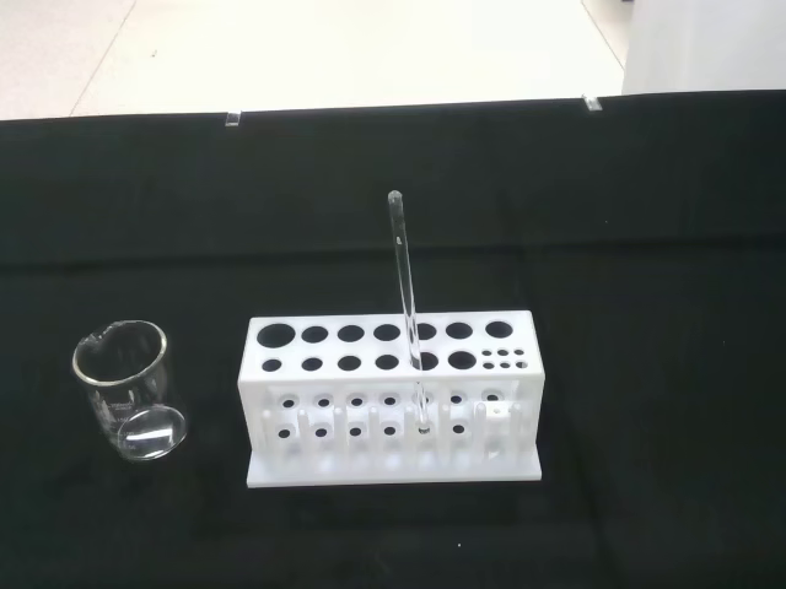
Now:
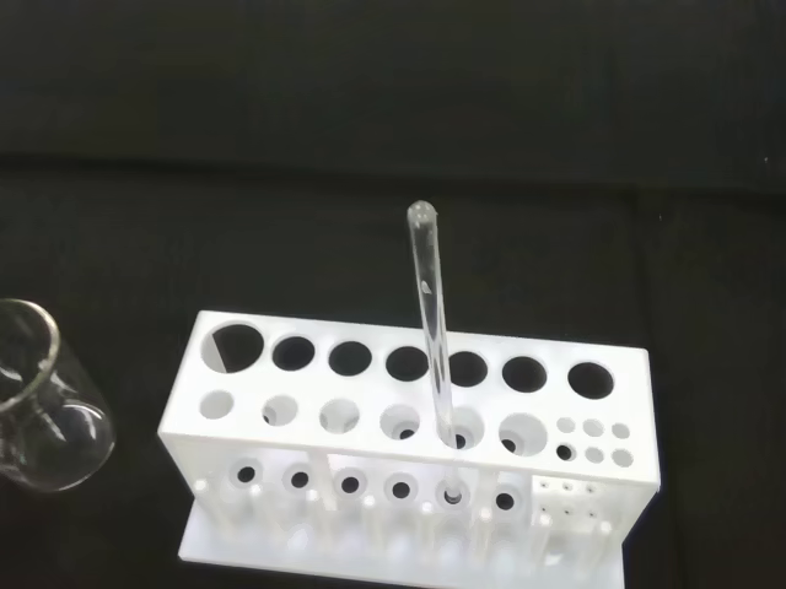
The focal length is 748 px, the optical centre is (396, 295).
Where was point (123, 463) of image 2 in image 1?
[198, 437]
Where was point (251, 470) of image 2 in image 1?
[286, 432]
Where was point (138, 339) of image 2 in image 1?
[194, 365]
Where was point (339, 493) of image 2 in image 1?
[349, 436]
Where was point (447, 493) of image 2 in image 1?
[420, 427]
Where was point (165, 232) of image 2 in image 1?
[202, 300]
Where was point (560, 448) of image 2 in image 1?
[485, 364]
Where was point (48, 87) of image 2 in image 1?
[99, 218]
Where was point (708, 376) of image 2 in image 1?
[581, 347]
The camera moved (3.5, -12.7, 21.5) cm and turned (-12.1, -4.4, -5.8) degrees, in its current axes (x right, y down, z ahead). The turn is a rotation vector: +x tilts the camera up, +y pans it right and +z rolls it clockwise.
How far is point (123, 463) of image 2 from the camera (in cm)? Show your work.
In image 1: (198, 437)
Lens distortion: small
Without the rotation = (198, 437) rotated by (12.1, 4.4, 5.8) degrees = (256, 259)
Disparity in y = 259 - 463 = -204 px
Pixels from centre = 259 - 295 = -36 px
Depth = (focal length * move down - pixels from centre * move ahead) / disparity = (748 * (-12.7) - (-36) * 21.5) / (-204) = (-9499.6 - (-774)) / (-204) = -8725.6 / (-204) = 42.8 cm
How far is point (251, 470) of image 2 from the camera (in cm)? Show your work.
In image 1: (286, 432)
Lens distortion: small
Without the rotation = (286, 432) rotated by (12.1, 4.4, 5.8) degrees = (340, 264)
Disparity in y = 264 - 470 = -206 px
Pixels from centre = 264 - 295 = -31 px
Depth = (focal length * move down - pixels from centre * move ahead) / disparity = (748 * (-12.7) - (-31) * 21.5) / (-206) = (-9499.6 - (-666.5)) / (-206) = -8833.1 / (-206) = 42.9 cm
